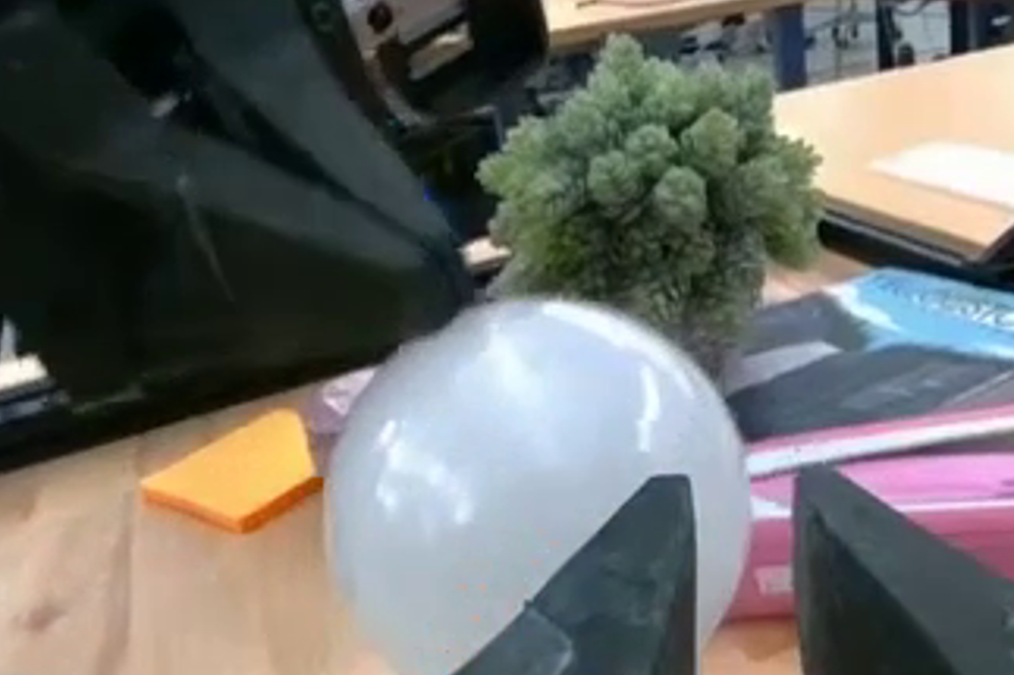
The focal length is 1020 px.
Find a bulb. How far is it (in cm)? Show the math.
Position in the image: (532, 488)
Endpoints: (324, 514), (746, 452)
Apparent size = sqrt((746 - 324)**2 + (514 - 452)**2) = 427 px
Physical size ~ 5.6 cm
Distance = focal length * physical size / apparent size = 1020 * 5.6 / 427 = 13.4 cm
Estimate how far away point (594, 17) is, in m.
2.023
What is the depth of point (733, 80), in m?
0.431
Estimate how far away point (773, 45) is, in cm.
359.7
